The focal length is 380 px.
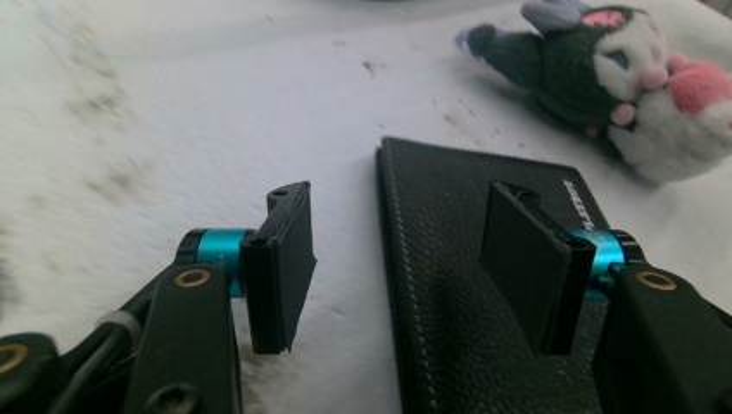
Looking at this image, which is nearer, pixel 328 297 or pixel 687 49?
pixel 328 297

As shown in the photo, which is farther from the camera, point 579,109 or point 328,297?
point 579,109

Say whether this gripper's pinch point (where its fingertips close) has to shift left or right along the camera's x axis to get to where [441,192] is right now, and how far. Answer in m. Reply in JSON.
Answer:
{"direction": "right", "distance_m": 0.019}

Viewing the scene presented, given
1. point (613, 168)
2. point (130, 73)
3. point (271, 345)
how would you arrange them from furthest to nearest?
point (613, 168)
point (130, 73)
point (271, 345)

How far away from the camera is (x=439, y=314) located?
0.379 feet

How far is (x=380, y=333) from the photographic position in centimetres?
11.6

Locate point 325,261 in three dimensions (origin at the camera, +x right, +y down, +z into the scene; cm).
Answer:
(-1.4, 1.8, 12.5)

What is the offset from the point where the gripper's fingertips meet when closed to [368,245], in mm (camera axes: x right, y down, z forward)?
(-9, 6, 20)

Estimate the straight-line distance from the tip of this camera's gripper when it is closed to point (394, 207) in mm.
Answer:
23

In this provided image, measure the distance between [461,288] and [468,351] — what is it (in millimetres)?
17

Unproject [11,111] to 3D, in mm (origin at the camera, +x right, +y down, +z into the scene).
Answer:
(-121, -33, 127)

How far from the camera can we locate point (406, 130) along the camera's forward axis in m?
0.174

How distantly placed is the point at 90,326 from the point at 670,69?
253 millimetres

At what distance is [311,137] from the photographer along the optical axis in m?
0.156

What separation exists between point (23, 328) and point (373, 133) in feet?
0.432

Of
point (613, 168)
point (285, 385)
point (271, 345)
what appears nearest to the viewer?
point (271, 345)

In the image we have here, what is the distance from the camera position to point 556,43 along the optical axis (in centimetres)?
18.4

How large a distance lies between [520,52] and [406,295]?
147 millimetres

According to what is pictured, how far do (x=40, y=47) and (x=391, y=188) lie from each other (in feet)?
0.487

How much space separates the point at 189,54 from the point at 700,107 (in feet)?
0.744

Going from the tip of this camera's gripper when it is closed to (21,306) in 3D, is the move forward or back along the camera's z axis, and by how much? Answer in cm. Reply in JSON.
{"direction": "back", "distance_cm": 1.7}

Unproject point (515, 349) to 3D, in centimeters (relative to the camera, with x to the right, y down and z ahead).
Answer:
(4.0, 3.8, 10.1)

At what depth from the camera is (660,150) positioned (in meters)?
0.177

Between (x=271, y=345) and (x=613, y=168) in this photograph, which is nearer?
(x=271, y=345)

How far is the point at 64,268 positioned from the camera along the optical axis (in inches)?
4.09

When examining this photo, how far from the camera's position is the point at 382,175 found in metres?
0.147

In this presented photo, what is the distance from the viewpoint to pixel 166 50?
0.164 m
